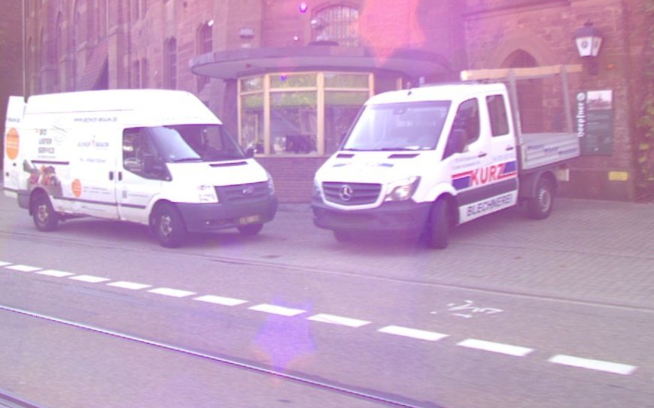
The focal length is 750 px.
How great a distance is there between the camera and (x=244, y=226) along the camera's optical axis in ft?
38.2

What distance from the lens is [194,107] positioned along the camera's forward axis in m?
12.9

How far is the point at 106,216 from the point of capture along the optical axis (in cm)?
1249

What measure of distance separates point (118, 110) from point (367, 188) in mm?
4535

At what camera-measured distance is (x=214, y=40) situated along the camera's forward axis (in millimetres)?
19488

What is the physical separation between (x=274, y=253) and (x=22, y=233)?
585cm

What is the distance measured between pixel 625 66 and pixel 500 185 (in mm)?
4753

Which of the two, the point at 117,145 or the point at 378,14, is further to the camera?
the point at 378,14

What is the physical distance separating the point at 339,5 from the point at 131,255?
955 centimetres

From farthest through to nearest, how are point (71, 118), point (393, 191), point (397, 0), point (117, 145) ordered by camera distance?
1. point (397, 0)
2. point (71, 118)
3. point (117, 145)
4. point (393, 191)

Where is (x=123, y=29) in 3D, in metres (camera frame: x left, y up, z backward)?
(8.03, 6.65, -28.52)

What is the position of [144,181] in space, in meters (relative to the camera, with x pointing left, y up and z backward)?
(2.92, 0.34, -11.75)

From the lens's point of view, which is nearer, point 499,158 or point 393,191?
point 393,191

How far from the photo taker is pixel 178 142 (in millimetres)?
13110

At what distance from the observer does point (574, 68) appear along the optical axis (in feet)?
47.1

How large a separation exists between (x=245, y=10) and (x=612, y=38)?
8.50 metres

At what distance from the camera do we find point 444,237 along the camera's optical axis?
10680 mm

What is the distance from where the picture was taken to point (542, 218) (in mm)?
13264

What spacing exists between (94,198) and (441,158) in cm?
591

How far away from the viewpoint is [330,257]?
10834mm

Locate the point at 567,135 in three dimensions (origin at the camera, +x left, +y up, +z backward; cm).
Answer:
(-440, 124, -1427)

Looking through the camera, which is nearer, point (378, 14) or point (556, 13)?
point (556, 13)

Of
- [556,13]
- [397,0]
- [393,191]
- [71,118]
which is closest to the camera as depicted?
[393,191]
